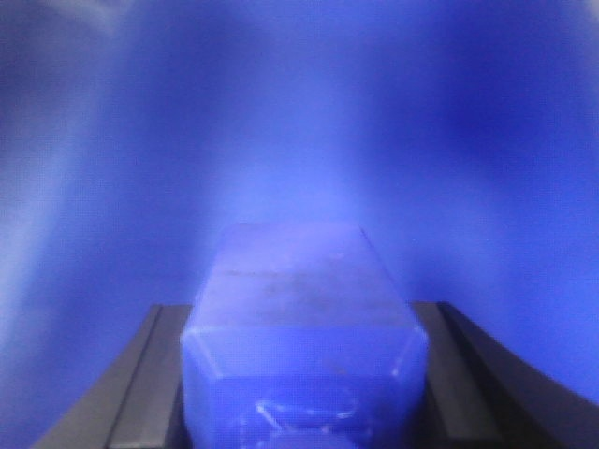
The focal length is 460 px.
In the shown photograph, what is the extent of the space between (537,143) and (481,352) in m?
0.357

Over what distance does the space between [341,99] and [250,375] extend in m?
0.449

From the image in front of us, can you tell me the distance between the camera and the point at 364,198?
1.451 ft

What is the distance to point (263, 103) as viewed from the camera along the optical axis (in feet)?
1.623

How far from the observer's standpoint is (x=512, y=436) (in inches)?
2.75

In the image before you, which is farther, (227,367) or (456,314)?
(456,314)

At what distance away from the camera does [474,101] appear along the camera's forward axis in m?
0.495

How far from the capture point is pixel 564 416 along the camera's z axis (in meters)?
0.068

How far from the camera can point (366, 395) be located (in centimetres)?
7.8

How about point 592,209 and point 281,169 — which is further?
point 281,169

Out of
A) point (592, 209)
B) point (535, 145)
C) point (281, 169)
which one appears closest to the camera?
point (592, 209)

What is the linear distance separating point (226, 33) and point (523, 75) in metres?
0.304

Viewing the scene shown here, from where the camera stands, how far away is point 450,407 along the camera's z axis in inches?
3.04

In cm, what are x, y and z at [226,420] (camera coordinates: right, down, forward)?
(-1.2, 3.5, 7.7)

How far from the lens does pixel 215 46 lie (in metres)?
0.495

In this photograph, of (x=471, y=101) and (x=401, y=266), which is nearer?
(x=401, y=266)

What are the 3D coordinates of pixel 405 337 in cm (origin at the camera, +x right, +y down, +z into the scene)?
(1.8, 2.2, 7.9)

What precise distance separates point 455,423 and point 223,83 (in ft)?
1.505

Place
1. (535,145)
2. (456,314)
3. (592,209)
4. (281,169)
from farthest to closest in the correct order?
(281,169)
(535,145)
(592,209)
(456,314)

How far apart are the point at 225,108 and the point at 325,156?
117 millimetres

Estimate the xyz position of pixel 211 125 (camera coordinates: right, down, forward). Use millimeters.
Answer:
(-88, -83, 469)

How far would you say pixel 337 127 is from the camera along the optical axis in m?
0.481

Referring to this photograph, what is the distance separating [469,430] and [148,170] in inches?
14.74
